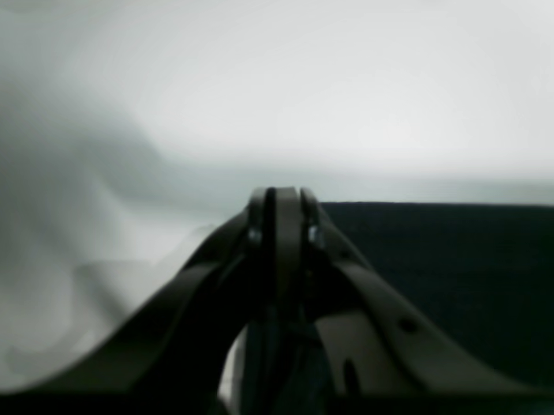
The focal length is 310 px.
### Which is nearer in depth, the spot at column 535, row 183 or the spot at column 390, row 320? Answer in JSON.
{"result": "spot at column 390, row 320"}

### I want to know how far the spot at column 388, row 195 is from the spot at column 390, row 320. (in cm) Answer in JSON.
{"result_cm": 15.3}

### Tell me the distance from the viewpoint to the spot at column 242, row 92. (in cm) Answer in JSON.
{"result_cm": 21.4}

